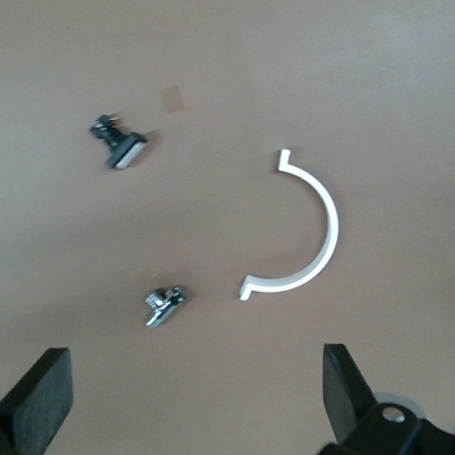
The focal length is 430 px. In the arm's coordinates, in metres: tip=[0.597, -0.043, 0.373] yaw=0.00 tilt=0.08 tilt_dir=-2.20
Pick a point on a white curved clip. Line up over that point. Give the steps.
White curved clip: pixel (253, 283)
Spot straight below the gripper: (232, 197)
Error right in the picture: about 0.024 m
Error up in the picture: about -0.108 m
Picture right, in the arm's axes = (cos(yaw), sin(yaw)) = (cos(0.00), sin(0.00)) = (1.000, 0.000)
Picture up, in the arm's axes = (-sin(yaw), cos(yaw)) = (0.000, 1.000)
Move = error right * picture right + error up * picture up = 0.024 * (1.000, 0.000) + (-0.108) * (0.000, 1.000) = (0.024, -0.108) m
Goal = tip + move = (0.597, -0.043) + (0.024, -0.108) = (0.621, -0.151) m
Length of the move = sqrt(0.024^2 + (-0.108)^2) = 0.111 m
Lined up before moving (within 0.02 m)? 0.111 >= 0.02, so no
